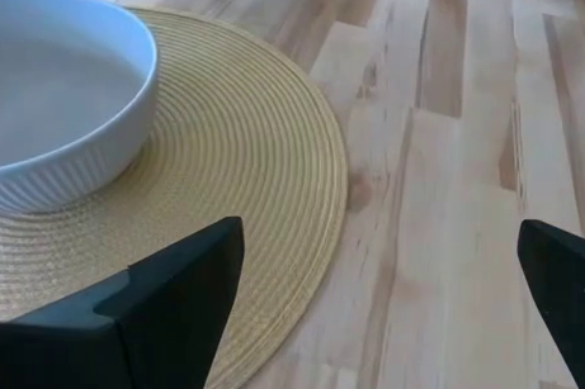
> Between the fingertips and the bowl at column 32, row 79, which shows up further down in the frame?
The fingertips.
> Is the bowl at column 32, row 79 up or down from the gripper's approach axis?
Up.
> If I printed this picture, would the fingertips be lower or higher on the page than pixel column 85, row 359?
Higher.
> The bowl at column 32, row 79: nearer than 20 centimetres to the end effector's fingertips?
Nope.
